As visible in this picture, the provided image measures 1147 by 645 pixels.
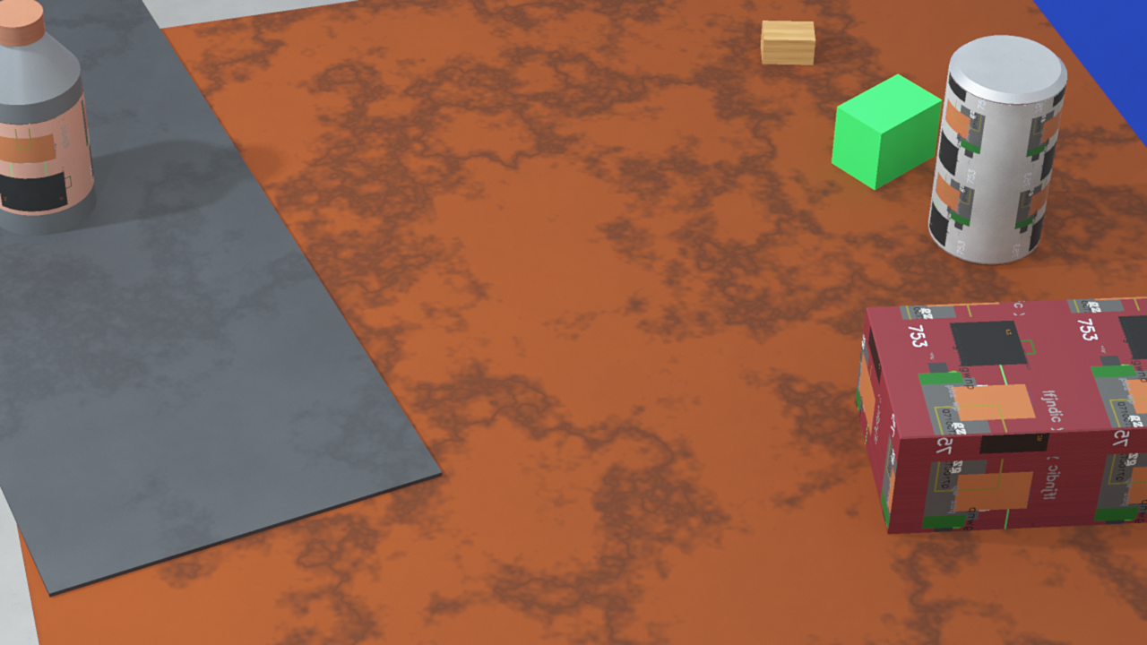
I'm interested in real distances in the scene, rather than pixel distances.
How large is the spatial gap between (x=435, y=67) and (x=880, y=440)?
0.455 m

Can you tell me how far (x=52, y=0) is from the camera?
5.651 feet

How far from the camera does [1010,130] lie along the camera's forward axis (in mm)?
1463

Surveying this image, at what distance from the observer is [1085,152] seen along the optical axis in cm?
161.8

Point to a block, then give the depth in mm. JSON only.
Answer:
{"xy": [788, 42], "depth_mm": 1675}

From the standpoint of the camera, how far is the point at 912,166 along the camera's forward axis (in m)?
1.600

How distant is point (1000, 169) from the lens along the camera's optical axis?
58.29 inches

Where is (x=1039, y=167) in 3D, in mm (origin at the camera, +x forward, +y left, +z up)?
(1488, -265, 88)

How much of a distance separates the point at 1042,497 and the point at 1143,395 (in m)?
0.073

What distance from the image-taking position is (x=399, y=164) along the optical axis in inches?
62.82

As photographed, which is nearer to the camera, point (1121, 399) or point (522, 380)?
point (1121, 399)

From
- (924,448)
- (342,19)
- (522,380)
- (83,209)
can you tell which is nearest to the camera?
(924,448)

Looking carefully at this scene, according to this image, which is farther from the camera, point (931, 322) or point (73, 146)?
point (73, 146)

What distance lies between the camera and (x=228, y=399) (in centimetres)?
142.5

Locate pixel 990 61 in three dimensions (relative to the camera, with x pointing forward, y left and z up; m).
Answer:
(1.476, -0.235, 0.147)

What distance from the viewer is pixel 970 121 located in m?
1.470

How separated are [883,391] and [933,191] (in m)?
0.219

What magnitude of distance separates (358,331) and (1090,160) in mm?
471
